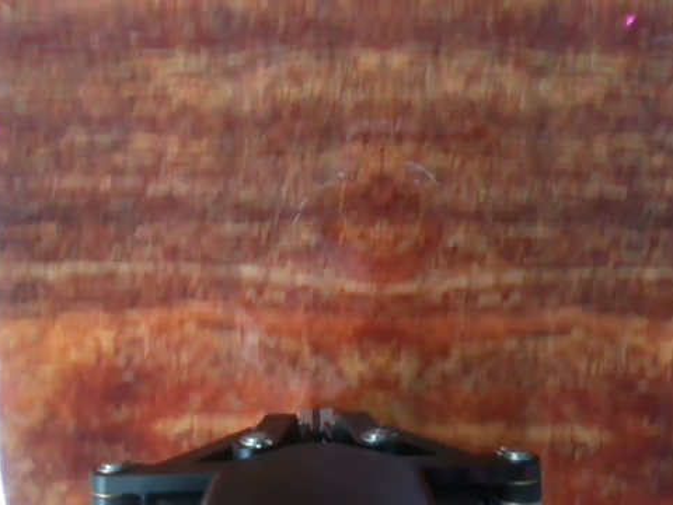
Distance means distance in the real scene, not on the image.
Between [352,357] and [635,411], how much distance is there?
11.6cm

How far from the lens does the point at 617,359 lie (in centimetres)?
25.6

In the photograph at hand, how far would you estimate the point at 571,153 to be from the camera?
24.3cm

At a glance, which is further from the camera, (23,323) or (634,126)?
(23,323)

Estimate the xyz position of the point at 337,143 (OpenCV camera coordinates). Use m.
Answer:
(0.000, -0.042, 0.246)

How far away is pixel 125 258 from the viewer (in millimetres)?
256

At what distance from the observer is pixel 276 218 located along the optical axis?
0.251 meters

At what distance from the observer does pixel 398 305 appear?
0.255 m

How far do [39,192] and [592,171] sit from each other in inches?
8.52

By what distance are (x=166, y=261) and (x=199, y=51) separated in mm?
84

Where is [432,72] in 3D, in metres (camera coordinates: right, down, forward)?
(0.036, -0.068, 0.240)

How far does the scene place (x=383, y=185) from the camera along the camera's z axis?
0.248 meters

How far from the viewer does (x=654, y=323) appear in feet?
0.829

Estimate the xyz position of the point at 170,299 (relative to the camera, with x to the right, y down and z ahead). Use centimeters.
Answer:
(-6.8, 1.9, 25.8)

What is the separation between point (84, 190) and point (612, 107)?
20.6 centimetres

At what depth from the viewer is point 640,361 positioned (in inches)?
10.06

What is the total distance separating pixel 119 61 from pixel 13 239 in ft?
0.275

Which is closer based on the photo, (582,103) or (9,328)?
(582,103)

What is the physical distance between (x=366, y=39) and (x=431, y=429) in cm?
15.8

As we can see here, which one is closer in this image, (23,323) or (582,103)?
(582,103)

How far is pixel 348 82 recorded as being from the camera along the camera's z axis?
0.793 ft
